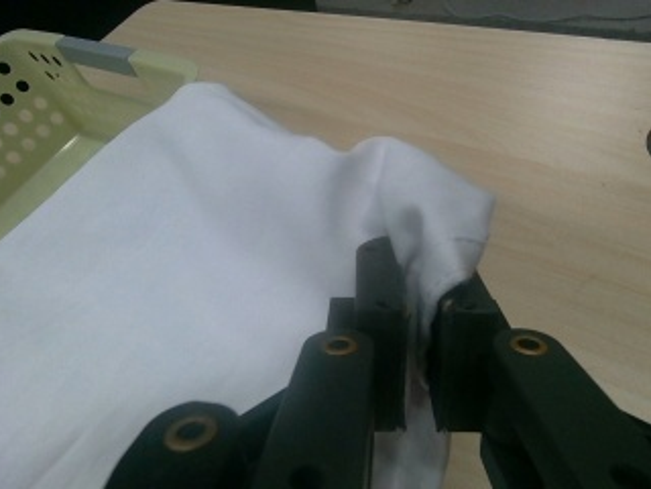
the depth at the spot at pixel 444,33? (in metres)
0.337 metres
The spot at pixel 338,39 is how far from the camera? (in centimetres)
37.3 centimetres
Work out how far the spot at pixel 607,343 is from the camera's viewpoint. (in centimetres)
18.3 centimetres
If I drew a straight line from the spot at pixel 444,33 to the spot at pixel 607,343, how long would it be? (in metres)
0.261 metres
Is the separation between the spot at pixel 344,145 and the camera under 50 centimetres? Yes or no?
Yes
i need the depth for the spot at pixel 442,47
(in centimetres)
32.9 centimetres
